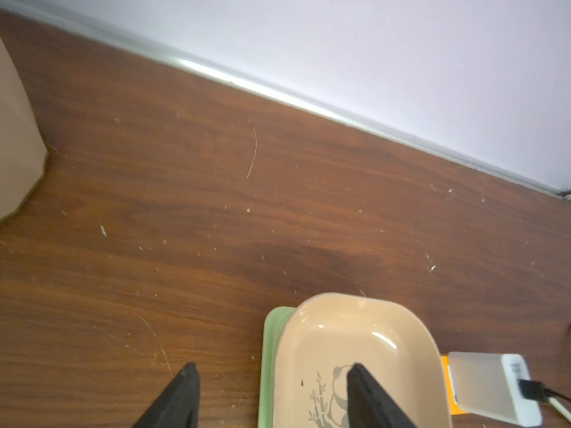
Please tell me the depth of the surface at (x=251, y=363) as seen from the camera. Somewhere near 20.5 cm.
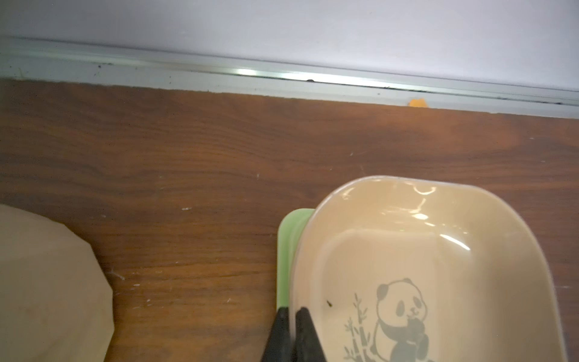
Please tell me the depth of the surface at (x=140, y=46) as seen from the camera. Somewhere near 18.3 cm.
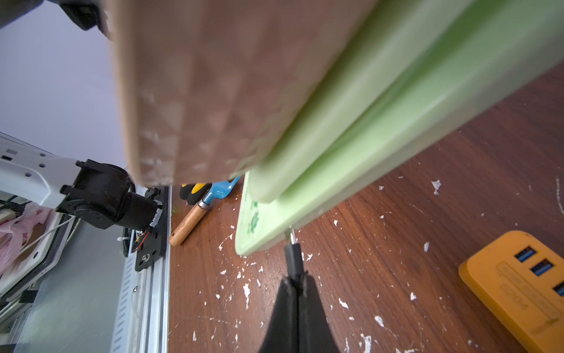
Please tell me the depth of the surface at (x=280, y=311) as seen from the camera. Somewhere near 7.1 cm.
